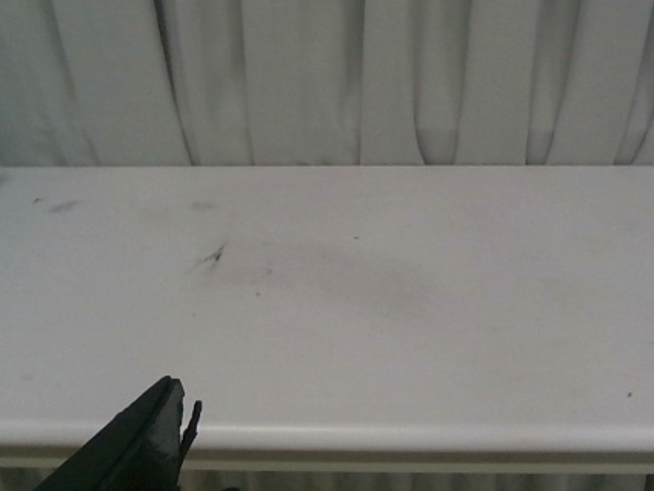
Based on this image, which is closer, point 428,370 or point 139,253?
point 428,370

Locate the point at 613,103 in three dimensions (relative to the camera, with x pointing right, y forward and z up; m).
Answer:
(0.315, 0.655, 0.156)

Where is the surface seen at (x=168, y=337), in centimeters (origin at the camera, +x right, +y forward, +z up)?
(-13.3, 52.4, -7.8)

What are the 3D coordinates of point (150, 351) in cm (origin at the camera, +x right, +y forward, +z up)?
(-14.5, 51.1, -8.7)

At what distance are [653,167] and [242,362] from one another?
0.561 meters

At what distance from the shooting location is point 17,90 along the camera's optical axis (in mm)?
709

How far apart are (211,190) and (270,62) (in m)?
0.168

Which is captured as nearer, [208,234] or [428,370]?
[428,370]

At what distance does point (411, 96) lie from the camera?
2.193ft

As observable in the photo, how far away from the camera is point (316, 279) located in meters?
0.592

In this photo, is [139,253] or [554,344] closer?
[554,344]

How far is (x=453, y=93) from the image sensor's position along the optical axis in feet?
2.247

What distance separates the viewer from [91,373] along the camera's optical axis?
49.6cm

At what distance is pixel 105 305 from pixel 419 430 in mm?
309

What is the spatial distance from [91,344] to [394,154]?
37.2cm

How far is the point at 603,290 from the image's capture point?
0.563m

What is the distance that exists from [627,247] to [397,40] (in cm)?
32.2

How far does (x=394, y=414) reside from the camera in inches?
17.70

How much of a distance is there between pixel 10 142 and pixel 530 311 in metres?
0.619

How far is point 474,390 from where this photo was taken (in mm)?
464

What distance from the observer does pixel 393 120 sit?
675mm
